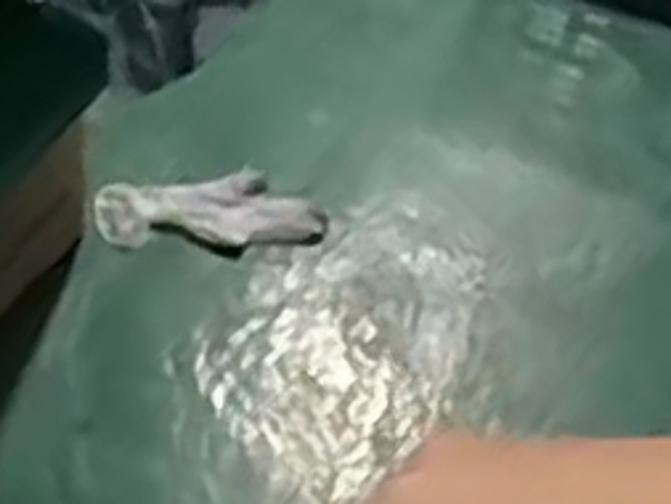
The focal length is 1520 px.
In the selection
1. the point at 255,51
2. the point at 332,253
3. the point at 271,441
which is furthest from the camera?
the point at 255,51

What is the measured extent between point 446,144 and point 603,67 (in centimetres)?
22.0

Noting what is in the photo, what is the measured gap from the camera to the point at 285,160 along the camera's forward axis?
1627 millimetres

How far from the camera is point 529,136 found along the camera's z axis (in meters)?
1.590

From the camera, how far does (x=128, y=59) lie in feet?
1.699

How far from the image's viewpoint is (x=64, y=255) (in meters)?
1.396

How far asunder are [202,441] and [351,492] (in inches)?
5.29

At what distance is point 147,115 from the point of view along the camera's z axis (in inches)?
65.44

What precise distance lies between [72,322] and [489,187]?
0.441 meters

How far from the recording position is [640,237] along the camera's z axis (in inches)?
59.93

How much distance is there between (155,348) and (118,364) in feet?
0.120

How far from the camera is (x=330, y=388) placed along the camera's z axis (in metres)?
1.336

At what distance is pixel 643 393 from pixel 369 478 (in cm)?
28.8

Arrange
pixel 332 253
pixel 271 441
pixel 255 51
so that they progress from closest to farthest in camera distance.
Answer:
pixel 271 441, pixel 332 253, pixel 255 51

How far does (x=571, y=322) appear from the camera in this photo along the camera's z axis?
1.446 metres

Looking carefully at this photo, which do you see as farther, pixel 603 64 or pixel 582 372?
pixel 603 64

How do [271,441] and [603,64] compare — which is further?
[603,64]

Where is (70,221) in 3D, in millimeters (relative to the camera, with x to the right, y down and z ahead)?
(-240, -28, 1372)

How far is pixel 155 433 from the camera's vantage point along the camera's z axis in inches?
51.29

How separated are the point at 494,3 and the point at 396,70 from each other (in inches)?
7.04

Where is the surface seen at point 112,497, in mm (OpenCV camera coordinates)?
(-185, 205, 1254)

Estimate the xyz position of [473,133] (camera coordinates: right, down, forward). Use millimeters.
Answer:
(139, -119, 1576)

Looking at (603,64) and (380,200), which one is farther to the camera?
(603,64)
